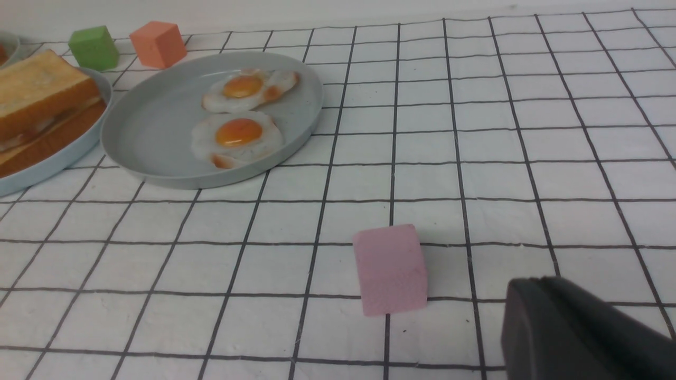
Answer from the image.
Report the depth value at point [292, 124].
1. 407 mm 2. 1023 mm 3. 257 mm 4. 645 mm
1

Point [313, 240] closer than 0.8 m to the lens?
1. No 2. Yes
2

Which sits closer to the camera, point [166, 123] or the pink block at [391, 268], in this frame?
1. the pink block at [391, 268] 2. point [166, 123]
1

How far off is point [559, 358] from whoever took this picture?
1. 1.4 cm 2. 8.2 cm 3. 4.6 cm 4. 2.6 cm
2

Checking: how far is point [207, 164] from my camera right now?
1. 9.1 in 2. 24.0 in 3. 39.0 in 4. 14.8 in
4

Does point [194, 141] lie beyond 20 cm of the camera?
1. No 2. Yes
2

